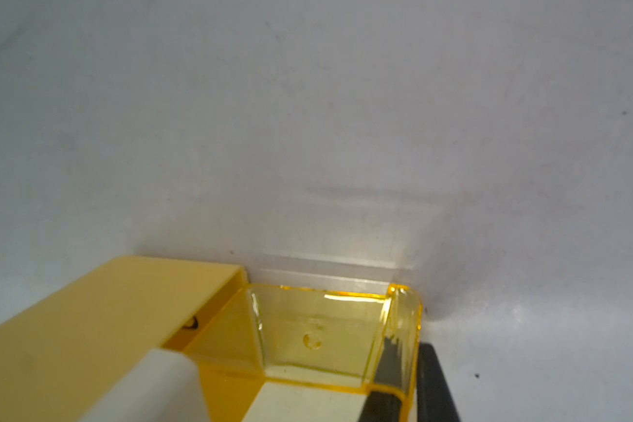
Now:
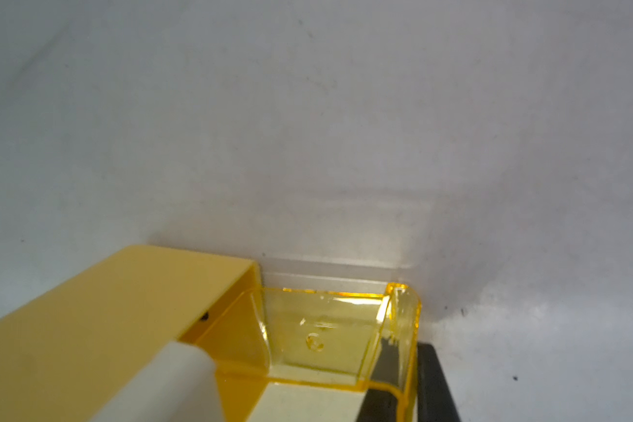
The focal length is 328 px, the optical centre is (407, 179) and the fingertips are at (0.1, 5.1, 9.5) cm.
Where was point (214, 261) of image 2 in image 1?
[200, 269]
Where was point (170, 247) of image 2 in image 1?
[157, 255]
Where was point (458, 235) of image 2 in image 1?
[446, 237]
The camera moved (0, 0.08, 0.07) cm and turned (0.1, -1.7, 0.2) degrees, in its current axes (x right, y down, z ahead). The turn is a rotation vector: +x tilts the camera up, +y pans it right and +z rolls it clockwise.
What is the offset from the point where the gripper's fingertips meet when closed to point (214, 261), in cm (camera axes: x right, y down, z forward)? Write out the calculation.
Match in image 1: (200, 269)
Lens distortion: small
Without the rotation = (200, 269) rotated by (-0.1, 1.7, -0.2) degrees = (214, 269)
Shift in y = 269 − 261 = 8 px, too small to triangulate
Depth ≈ 10.6 cm
Right of the camera ≈ -6.2 cm
Down from the camera ≈ 2.5 cm
Offset = (right, down, depth) − fingertips = (-6.2, 2.5, 10.6) − (0.1, 5.1, 9.5) = (-6.3, -2.6, 1.1) cm
Would closing now pinch that exact spot? no
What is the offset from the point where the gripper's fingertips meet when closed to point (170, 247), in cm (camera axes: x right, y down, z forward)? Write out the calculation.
Match in image 1: (157, 255)
Lens distortion: small
Without the rotation = (157, 255) rotated by (-0.1, 1.7, -0.2) degrees = (172, 255)
Shift in y = 255 − 247 = 8 px, too small to triangulate
Depth ≈ 11.2 cm
Right of the camera = (x − centre x) × depth / focal length = (170 − 407) × 11.2 / 328 = -8.1 cm
Down from the camera = (y − centre y) × depth / focal length = (247 − 179) × 11.2 / 328 = 2.3 cm
Offset = (right, down, depth) − fingertips = (-8.1, 2.3, 11.2) − (0.1, 5.1, 9.5) = (-8.2, -2.8, 1.7) cm
Would closing now pinch that exact spot? no
